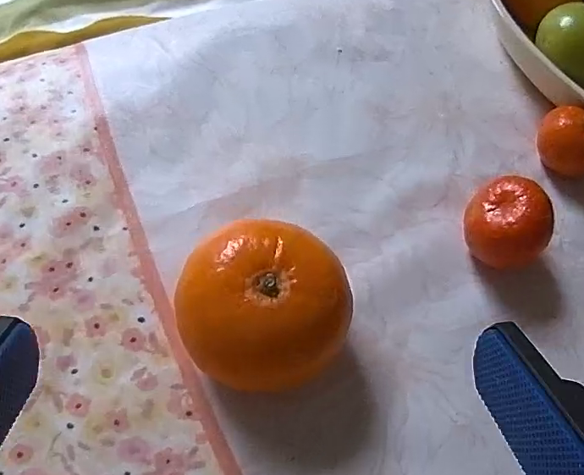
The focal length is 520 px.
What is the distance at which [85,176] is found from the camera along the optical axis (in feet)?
0.693

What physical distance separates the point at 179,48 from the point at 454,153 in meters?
0.149

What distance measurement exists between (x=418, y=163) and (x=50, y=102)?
0.179 metres

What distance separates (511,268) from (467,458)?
0.279 feet

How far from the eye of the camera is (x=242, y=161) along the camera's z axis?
22.5cm

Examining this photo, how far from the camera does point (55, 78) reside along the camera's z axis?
0.235m

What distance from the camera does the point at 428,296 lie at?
0.678 feet

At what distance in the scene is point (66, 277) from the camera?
0.626 ft

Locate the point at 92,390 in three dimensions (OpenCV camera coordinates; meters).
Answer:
(-0.071, 0.057, 0.173)

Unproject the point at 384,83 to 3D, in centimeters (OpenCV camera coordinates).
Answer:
(4.8, -7.8, 25.7)

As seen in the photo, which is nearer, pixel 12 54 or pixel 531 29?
pixel 531 29

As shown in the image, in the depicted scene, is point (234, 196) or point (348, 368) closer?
point (348, 368)

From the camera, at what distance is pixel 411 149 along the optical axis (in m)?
0.239

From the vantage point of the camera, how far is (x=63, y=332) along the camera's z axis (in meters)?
0.181

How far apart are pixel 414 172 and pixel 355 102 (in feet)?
0.155

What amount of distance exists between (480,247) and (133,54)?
0.192 meters

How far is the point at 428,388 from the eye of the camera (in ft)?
0.622

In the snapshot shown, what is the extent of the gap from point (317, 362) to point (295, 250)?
3.7 cm

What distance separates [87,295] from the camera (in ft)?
0.620

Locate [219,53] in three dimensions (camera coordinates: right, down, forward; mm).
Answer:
(-37, -94, 253)

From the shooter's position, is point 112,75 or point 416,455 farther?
point 112,75

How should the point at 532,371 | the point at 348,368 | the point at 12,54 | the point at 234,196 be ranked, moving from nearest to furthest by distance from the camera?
the point at 532,371 < the point at 348,368 < the point at 234,196 < the point at 12,54

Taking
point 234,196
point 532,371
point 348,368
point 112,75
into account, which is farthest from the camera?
point 112,75
